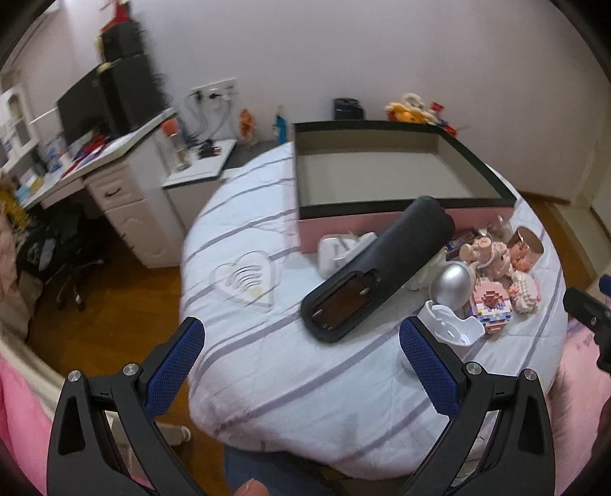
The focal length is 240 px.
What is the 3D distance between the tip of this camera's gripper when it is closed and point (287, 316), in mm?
65

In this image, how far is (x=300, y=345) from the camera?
0.17 meters

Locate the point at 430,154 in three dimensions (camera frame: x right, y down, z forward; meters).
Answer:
(0.241, -0.177, 0.359)

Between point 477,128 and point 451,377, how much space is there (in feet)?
5.33

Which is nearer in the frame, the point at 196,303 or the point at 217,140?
the point at 196,303

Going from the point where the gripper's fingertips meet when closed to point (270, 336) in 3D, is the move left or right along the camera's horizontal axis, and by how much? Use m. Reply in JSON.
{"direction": "left", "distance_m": 0.024}

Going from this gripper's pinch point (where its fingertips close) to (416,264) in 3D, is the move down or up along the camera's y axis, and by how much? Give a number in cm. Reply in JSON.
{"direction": "up", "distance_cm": 2.4}

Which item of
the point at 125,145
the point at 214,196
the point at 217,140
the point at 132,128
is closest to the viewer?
the point at 214,196

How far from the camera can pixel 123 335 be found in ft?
3.02

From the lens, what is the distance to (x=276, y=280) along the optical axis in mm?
216

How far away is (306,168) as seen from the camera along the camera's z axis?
1.121ft

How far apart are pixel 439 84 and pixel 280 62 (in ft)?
2.75

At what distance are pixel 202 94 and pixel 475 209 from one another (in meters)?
1.27

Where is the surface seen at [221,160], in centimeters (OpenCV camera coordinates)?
(-36.6, -42.3, 100.0)

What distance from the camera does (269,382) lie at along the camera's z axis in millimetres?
156

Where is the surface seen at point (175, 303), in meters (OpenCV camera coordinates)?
(-0.618, 0.262, 1.037)

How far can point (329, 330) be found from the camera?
166 millimetres

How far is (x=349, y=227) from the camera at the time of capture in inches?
8.42

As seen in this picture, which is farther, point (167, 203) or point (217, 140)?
point (217, 140)

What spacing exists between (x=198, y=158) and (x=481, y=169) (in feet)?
3.79

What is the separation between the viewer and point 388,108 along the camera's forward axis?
0.87 m

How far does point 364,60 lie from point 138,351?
70.27 inches

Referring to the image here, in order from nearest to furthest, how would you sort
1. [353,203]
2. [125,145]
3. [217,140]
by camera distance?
[353,203], [125,145], [217,140]

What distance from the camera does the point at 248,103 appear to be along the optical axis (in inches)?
40.02

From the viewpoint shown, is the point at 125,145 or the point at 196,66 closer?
the point at 125,145

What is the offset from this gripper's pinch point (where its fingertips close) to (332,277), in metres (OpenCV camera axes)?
(0.024, -0.015, 0.040)

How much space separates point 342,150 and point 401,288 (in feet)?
0.89
